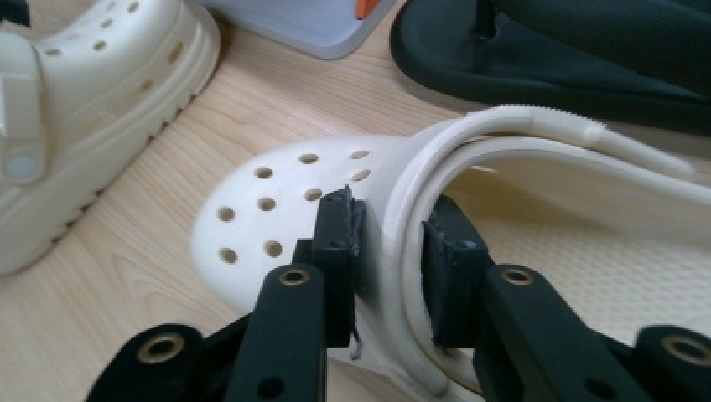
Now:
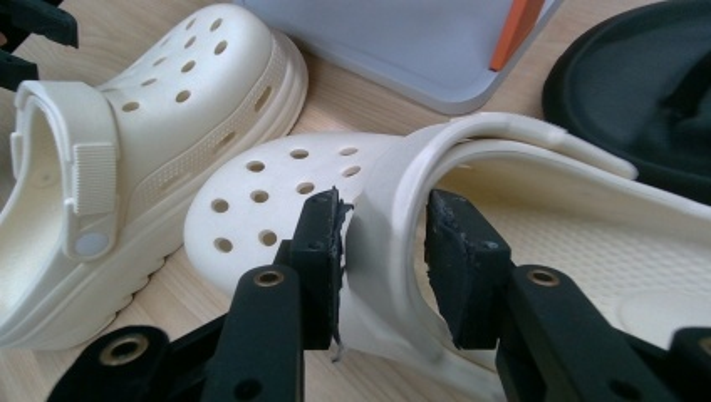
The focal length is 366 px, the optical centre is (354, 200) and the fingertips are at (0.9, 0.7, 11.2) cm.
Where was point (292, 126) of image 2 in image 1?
[208, 80]
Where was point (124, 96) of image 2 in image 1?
[49, 45]
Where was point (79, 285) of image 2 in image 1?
[15, 207]
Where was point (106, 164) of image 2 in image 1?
[29, 96]
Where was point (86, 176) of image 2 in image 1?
[12, 103]
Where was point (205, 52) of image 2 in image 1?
[121, 12]
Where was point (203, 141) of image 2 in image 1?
[122, 86]
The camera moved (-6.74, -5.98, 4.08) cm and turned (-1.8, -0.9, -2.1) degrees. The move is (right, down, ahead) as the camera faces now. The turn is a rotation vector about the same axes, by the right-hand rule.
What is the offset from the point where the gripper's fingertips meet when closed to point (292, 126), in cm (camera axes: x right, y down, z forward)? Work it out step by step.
Same point in image 1: (208, 80)
Lens distortion: small
With the camera's turn undone = (208, 80) rotated by (1.8, 0.9, 2.1) degrees = (218, 63)
Parallax in x = 218 - 292 = -74 px
Pixels from centre = 218 - 354 = -136 px
Depth = (focal length * move right - pixels from centre * move ahead) / parallax = (366 * (-6.74) - (-136) * 4.08) / (-74) = (-2466.84 - (-554.88)) / (-74) = -1911.96 / (-74) = 25.8 cm
Right of the camera = (x - centre x) * depth / focal length = (292 - 354) * 25.8 / 366 = -4.4 cm
Down from the camera = (y - centre y) * depth / focal length = (126 - 200) * 25.8 / 366 = -5.2 cm
From the fingertips = (right, down, depth) - fingertips = (-4.4, -5.2, 25.8) - (0.9, 0.7, 11.2) = (-5.3, -5.9, 14.6) cm
If I closed now, would that point be between the fingertips? no
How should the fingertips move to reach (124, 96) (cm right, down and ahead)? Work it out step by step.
Same point in image 1: (49, 45)
Lens distortion: small
With the camera's turn undone = (49, 45) rotated by (1.8, 0.9, 2.1) degrees = (60, 22)
Parallax in y = 22 - 96 = -74 px
Pixels from centre = 22 - 200 = -178 px
Depth = (focal length * move down - pixels from centre * move ahead) / parallax = (366 * (-5.98) - (-178) * 4.08) / (-74) = (-2188.68 - (-726.24)) / (-74) = -1462.44 / (-74) = 19.8 cm
Right of the camera ~ -12.6 cm
Down from the camera ~ -5.7 cm
From the fingertips = (right, down, depth) - fingertips = (-12.6, -5.7, 19.8) - (0.9, 0.7, 11.2) = (-13.5, -6.4, 8.6) cm
If I closed now, would that point be between the fingertips? no
